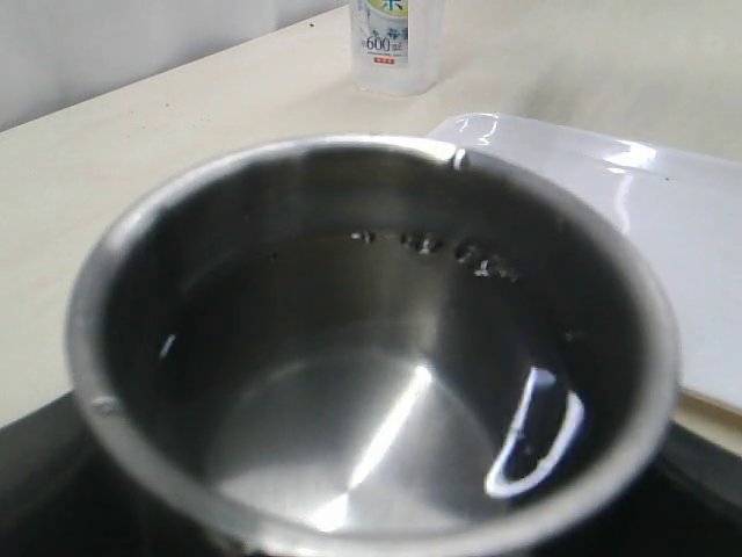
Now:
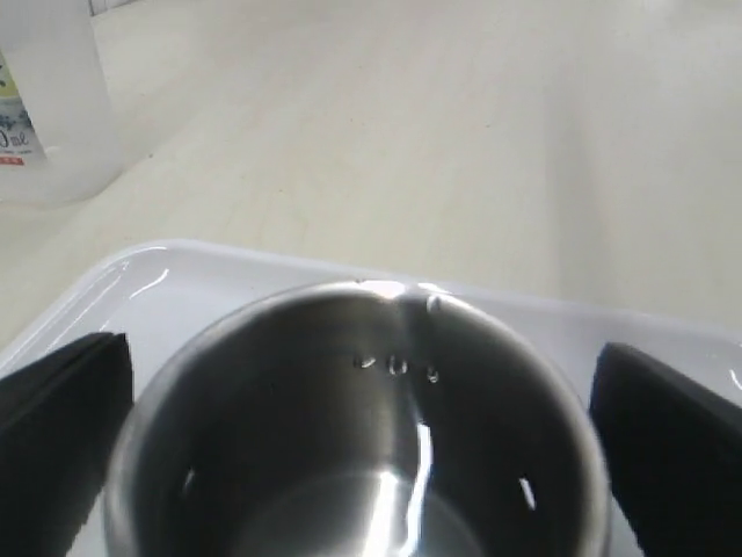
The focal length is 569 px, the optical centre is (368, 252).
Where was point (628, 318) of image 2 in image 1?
out of view
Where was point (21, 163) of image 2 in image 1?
[392, 62]
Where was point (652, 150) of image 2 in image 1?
out of view
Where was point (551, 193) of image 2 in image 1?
out of view
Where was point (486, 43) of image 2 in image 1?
[710, 28]
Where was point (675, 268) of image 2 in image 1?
out of view
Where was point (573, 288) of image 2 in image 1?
out of view
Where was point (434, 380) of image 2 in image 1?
moved
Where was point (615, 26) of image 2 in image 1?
out of view
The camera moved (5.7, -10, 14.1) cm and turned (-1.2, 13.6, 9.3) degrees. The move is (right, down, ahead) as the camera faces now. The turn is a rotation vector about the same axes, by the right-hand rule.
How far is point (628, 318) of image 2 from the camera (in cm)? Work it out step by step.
Match in image 1: out of view, so can't triangulate
Estimated depth ≈ 21.3 cm
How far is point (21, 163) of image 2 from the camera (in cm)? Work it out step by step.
Match in image 1: (392, 62)
Lens distortion: small
Without the rotation = (392, 62) rotated by (1.2, -13.6, -9.3) degrees = (222, 53)
Shift in x = 222 - 21 = 201 px
Pixels from centre = 222 - 368 = -146 px
Depth = (focal length · move right - pixels from centre · move ahead) / shift = (569 · 5.7 - (-146) · 14.1) / 201 = (3243.3 - (-2058.6)) / 201 = 5301.9 / 201 = 26.4 cm
